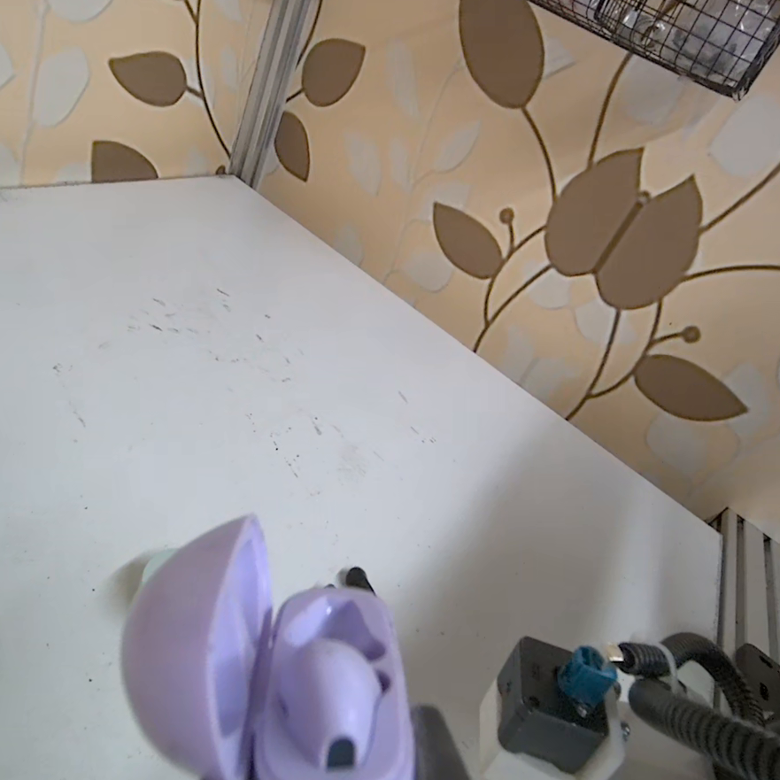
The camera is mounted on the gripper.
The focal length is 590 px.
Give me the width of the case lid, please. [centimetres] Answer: 1.8
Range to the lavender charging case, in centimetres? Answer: 7.6
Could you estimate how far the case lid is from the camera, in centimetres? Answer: 7.8
